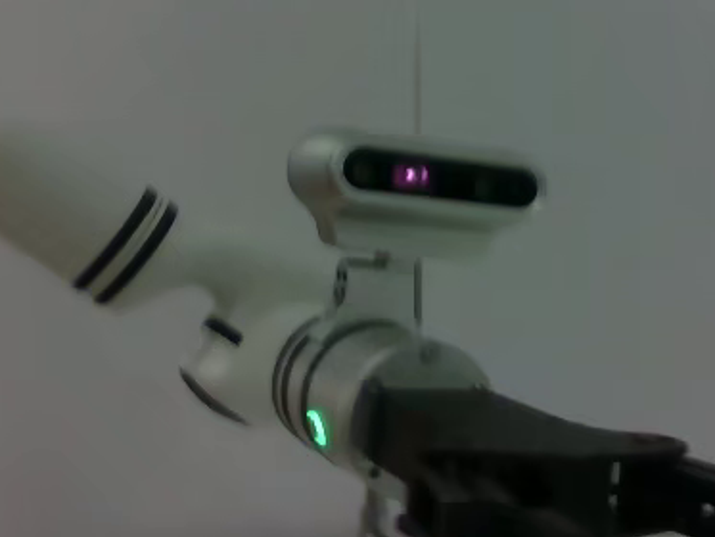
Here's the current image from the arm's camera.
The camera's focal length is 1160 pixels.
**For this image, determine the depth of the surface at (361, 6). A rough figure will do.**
It's 0.78 m away.

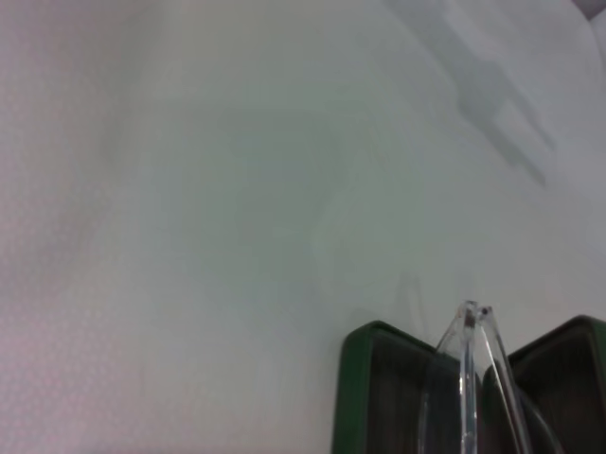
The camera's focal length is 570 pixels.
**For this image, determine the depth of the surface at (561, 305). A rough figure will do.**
It's 0.37 m away.

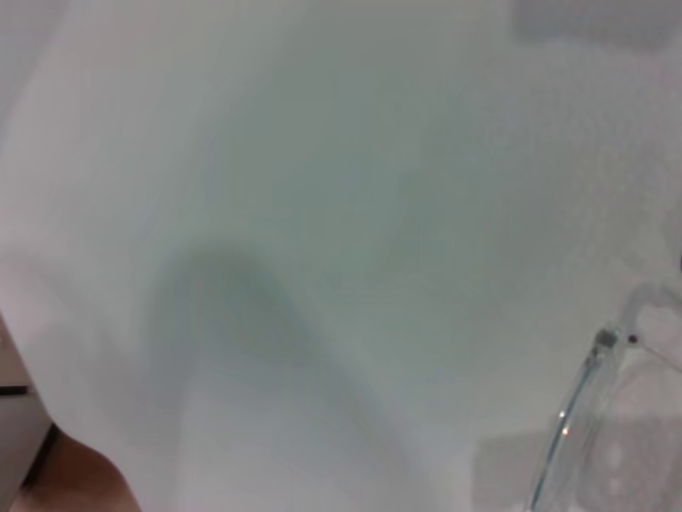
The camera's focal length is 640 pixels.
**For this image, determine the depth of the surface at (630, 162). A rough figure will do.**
It's 0.23 m away.

